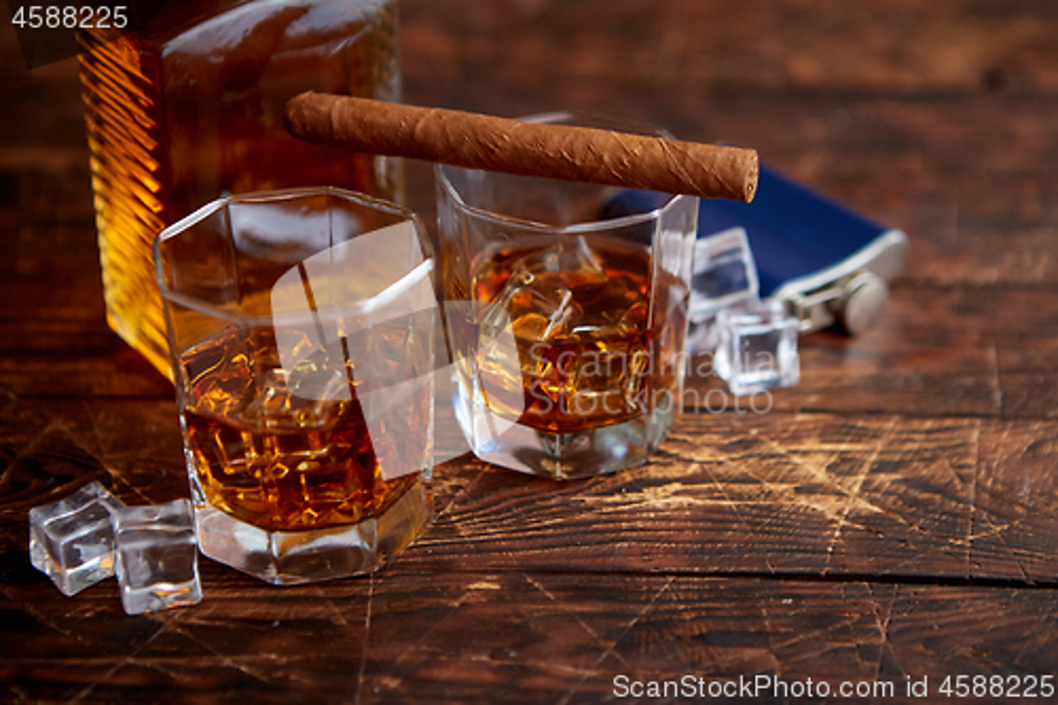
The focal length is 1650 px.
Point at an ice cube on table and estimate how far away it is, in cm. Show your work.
Location: (157, 557)
Edges: (155, 504), (159, 608)
Size in pixels = √((159 − 155)² + (608 − 504)²) = 104 px
Real size ≈ 2.8 cm
Depth = focal length × real size / size in pixels = 1650 × 2.8 / 104 = 44.4 cm
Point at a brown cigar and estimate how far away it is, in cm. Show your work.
Location: (523, 145)
Edges: (286, 115), (756, 178)
Size in pixels = √((756 − 286)² + (178 − 115)²) = 474 px
Real size ≈ 13.7 cm
Depth = focal length × real size / size in pixels = 1650 × 13.7 / 474 = 47.7 cm
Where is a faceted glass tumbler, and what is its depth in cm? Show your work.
Location: (303, 380)
Edges: (286, 193), (320, 579)
Size in pixels = √((320 − 286)² + (579 − 193)²) = 387 px
Real size ≈ 10.6 cm
Depth = focal length × real size / size in pixels = 1650 × 10.6 / 387 = 45.2 cm
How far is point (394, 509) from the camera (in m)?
0.465
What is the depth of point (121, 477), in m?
0.496
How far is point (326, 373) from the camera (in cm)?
44.6
